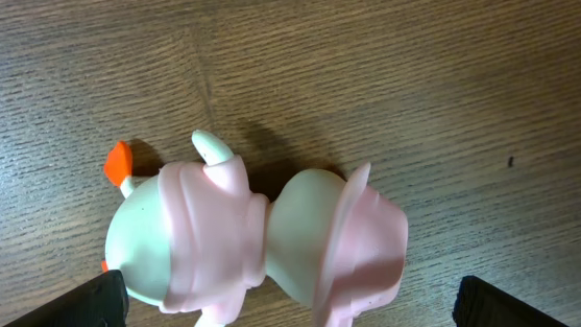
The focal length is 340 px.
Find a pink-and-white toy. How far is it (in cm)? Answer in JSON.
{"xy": [201, 237], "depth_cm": 10.9}
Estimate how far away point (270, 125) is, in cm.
14.9
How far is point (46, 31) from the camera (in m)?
0.133
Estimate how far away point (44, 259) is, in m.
0.142
